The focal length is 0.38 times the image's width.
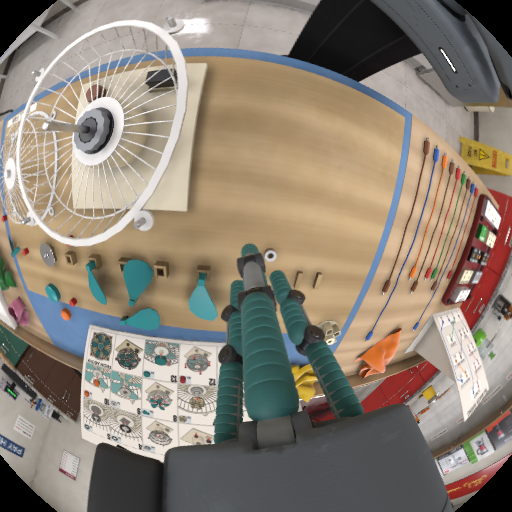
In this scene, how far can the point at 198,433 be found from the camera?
25.8 cm

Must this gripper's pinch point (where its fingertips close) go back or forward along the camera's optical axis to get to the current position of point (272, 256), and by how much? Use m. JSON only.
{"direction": "forward", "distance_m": 0.115}

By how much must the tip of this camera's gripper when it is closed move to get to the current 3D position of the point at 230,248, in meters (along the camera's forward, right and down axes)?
(0.110, -0.038, -0.032)

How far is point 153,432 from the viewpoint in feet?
0.782

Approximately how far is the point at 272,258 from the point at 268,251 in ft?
0.043

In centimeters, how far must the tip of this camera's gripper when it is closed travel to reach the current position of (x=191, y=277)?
16.2

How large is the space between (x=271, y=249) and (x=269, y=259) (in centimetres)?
1.5

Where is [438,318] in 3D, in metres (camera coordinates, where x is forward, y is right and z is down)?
(0.456, 0.655, 0.224)

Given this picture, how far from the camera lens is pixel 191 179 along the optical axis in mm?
236

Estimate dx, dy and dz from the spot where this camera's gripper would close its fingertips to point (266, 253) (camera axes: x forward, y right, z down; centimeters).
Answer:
(10.8, 1.5, -2.4)

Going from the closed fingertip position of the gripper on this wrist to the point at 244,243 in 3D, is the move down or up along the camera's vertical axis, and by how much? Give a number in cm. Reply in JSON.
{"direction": "up", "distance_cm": 3.9}

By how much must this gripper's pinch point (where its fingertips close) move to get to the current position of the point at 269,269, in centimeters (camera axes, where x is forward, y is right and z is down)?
(13.1, 2.1, 0.1)

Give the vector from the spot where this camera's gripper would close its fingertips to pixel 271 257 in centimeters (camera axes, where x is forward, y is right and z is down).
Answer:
(11.5, 2.3, -1.8)

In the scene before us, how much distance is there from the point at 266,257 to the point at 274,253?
13mm

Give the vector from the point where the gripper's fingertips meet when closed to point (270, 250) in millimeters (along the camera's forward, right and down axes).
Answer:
(106, 20, -29)

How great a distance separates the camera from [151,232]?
0.854ft

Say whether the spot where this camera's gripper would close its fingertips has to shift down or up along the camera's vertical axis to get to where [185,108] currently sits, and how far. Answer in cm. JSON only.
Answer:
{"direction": "up", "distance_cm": 12.9}

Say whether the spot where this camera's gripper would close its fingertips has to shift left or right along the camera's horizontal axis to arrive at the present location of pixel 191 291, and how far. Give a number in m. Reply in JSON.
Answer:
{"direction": "left", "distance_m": 0.108}

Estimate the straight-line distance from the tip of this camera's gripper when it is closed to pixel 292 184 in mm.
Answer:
150

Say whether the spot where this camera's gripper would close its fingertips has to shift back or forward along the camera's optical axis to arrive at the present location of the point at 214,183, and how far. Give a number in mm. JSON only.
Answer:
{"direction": "forward", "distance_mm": 67}
